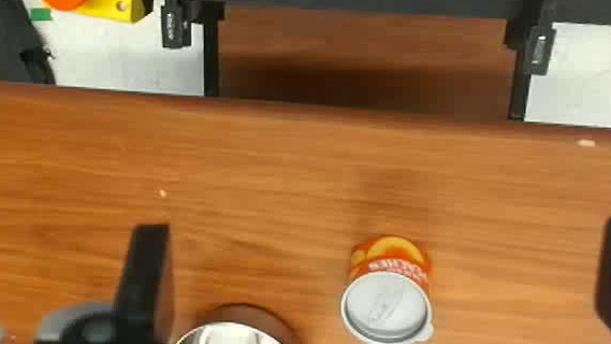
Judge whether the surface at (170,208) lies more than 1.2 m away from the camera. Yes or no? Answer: No.
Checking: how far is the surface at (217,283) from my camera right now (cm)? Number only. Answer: 67.4
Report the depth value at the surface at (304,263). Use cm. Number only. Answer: 65.1
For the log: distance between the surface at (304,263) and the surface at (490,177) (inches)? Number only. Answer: 6.5
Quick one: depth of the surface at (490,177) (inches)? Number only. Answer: 23.4
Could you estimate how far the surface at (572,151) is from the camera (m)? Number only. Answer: 0.575
